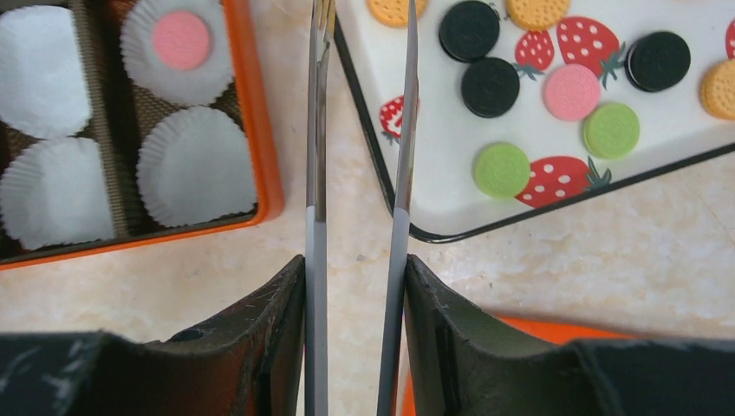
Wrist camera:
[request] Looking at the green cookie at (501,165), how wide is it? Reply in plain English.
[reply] The width across the green cookie at (501,165) works out to 0.044 metres.
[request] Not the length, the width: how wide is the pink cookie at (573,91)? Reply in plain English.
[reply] The pink cookie at (573,91) is approximately 0.045 metres in width.
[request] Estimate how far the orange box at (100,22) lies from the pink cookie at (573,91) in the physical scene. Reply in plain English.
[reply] A straight line from the pink cookie at (573,91) to the orange box at (100,22) would be 0.362 metres long.
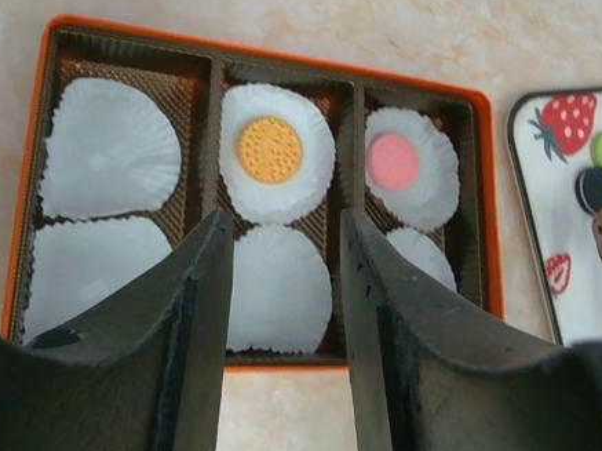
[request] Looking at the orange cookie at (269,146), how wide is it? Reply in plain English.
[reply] The width across the orange cookie at (269,146) works out to 0.048 metres.
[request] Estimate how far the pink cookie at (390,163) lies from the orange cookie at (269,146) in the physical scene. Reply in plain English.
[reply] A straight line from the orange cookie at (269,146) to the pink cookie at (390,163) would be 0.102 metres long.
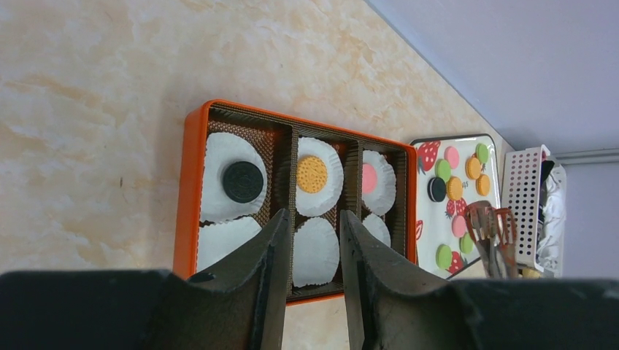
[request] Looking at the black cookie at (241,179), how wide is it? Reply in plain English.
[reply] The width across the black cookie at (241,179) works out to 0.044 metres.
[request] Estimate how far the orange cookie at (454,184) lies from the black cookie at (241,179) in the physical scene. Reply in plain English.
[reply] A straight line from the black cookie at (241,179) to the orange cookie at (454,184) would be 0.454 metres long.
